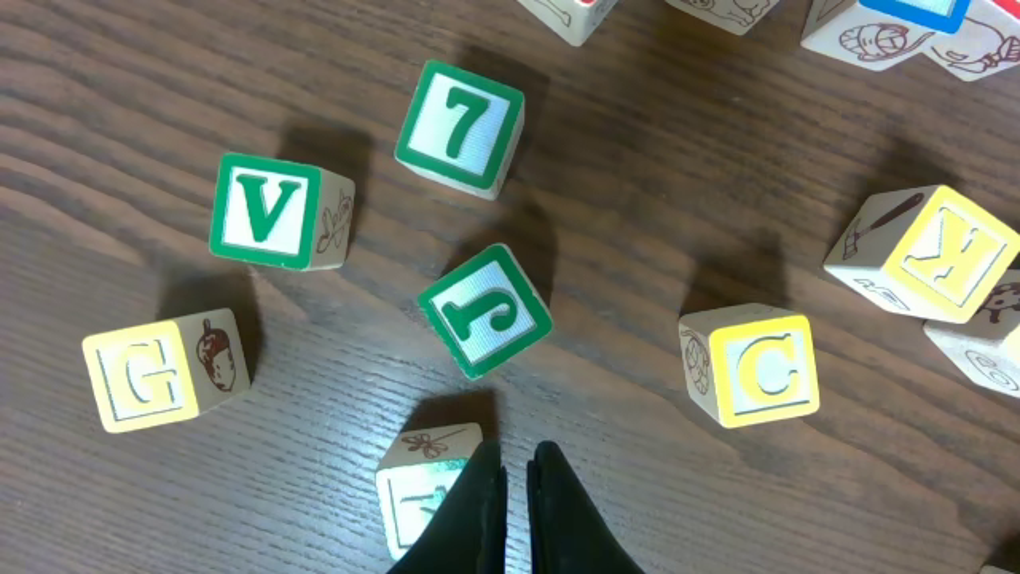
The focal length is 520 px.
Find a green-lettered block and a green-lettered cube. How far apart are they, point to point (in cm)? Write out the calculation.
Green-lettered block: at (483, 305), depth: about 14.9 cm
Green-lettered cube: at (466, 114), depth: about 14.6 cm
Gap across the image: about 5.4 cm
Depth gap = 14.9 - 14.6 = 0.3 cm
Straight-line distance = sqrt(gap across the image^2 + depth gap^2) = sqrt(5.4^2 + 0.3^2) = 5.4 cm
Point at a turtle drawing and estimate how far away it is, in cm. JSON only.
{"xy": [877, 40], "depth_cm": 15.4}
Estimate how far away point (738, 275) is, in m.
0.18
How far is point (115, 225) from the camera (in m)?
0.18
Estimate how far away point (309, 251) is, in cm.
14.9
